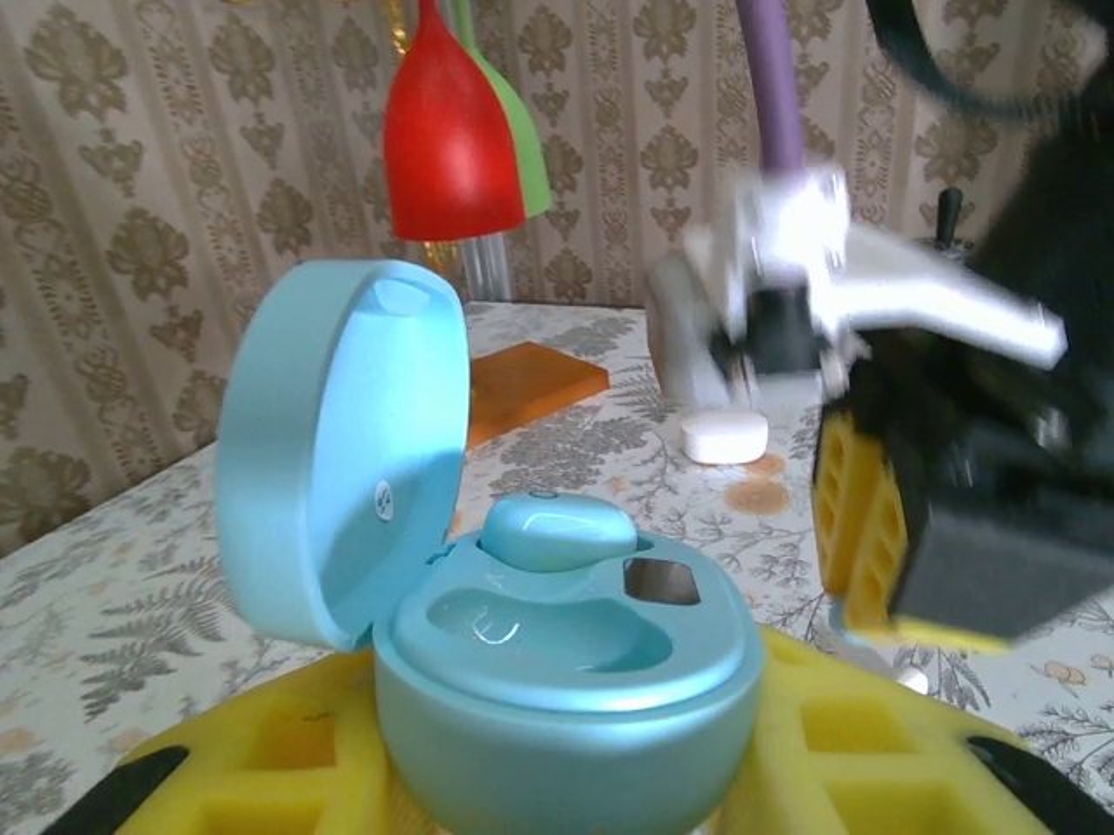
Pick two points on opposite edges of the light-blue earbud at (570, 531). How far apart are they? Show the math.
True span: about 1.9 cm
Opposite edges: (483, 531), (636, 531)
Apparent span = 636 - 483 = 153 px
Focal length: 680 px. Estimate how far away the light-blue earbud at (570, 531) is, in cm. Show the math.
Distance from the camera = focal length * true span / apparent span = 680 * 1.9 / 153 = 8.4 cm
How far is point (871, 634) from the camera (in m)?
0.185
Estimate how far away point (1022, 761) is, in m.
0.057
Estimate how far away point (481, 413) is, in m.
0.540
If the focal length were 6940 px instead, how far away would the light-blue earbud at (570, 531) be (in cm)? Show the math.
Distance from the camera = focal length * true span / apparent span = 6940 * 1.9 / 153 = 86.2 cm
